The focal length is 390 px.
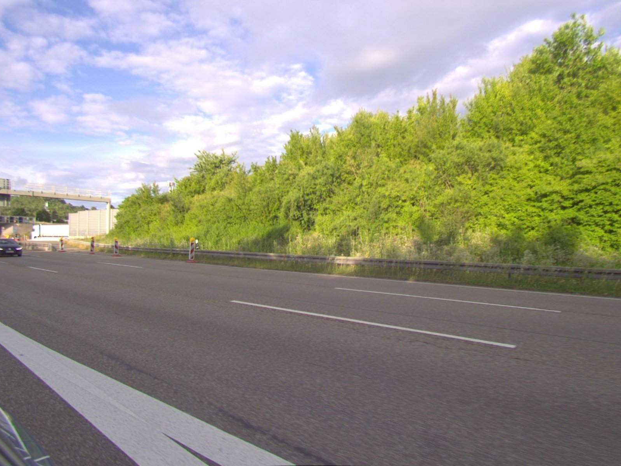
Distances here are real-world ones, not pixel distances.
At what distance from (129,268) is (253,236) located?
1018 centimetres

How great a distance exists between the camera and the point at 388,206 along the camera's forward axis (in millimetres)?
23466

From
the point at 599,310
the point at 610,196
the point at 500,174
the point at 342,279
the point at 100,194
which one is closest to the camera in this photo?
the point at 599,310

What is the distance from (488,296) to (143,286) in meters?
9.80

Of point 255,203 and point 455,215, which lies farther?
point 255,203

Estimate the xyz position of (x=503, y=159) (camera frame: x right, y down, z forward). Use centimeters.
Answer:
(1027, -379, 2040)

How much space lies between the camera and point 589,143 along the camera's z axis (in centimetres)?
1873

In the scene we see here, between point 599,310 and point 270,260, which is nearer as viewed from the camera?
point 599,310

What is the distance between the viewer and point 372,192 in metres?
24.3

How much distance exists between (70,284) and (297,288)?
7035 mm

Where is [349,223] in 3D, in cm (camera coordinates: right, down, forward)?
(235, -56, 2324)

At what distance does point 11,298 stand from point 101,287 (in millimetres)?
2258

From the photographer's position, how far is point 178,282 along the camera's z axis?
496 inches

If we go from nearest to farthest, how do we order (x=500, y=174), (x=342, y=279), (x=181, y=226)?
(x=342, y=279), (x=500, y=174), (x=181, y=226)

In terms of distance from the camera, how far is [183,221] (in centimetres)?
4031

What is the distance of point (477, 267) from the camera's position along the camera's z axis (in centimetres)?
1331

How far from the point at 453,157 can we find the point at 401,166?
12.0ft

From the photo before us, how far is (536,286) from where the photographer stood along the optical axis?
469 inches

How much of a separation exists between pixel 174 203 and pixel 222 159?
1022cm

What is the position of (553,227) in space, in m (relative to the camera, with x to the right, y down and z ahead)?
(11.09, -0.23, 17.46)

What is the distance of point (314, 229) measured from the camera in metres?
28.7

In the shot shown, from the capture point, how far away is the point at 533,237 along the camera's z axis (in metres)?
17.1

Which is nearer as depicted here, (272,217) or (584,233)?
(584,233)
